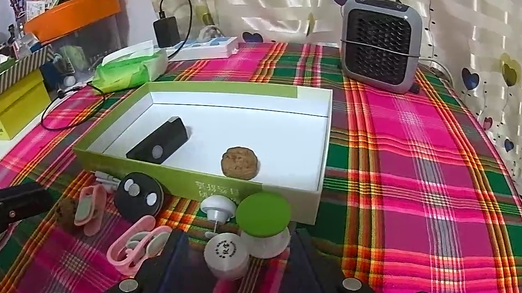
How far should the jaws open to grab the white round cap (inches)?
1.1 inches
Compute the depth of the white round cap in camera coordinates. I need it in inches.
5.9 inches
